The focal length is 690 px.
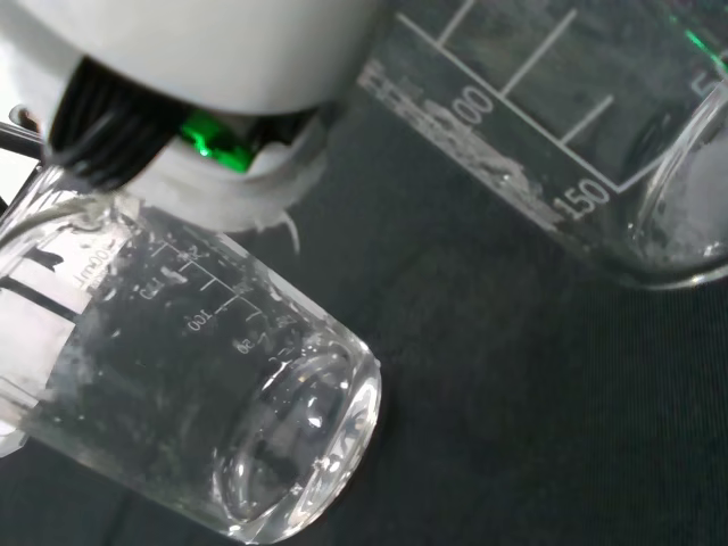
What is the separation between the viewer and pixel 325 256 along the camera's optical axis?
0.895 feet

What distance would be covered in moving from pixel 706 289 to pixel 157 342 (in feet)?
0.37

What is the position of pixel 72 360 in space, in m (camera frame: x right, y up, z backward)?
(-0.061, -0.018, -0.146)

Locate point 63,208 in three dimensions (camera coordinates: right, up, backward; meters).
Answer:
(-0.059, 0.013, -0.135)

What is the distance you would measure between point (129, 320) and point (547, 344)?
0.302ft

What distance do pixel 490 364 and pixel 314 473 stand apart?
52 mm

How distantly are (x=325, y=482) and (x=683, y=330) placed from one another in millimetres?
92

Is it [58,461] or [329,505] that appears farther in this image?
[58,461]

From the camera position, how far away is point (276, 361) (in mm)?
172

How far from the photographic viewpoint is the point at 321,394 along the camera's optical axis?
0.587 ft

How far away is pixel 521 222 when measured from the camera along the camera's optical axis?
19.3cm

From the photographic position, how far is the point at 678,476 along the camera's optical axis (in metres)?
0.12

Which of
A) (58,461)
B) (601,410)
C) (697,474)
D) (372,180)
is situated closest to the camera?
(697,474)

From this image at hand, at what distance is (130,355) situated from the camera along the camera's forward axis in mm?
150

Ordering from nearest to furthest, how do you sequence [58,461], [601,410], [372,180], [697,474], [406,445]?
[697,474], [601,410], [406,445], [372,180], [58,461]

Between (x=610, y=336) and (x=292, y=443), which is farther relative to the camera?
(x=292, y=443)

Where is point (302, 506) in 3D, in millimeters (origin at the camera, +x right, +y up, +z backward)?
(-16, -58, -174)

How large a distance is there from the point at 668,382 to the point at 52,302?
0.12 m

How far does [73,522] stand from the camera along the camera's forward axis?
293 millimetres

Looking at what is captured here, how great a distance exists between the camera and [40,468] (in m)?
0.37

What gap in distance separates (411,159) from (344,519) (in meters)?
0.15

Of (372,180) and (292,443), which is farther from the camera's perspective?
(372,180)

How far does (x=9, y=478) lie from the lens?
1.321 feet
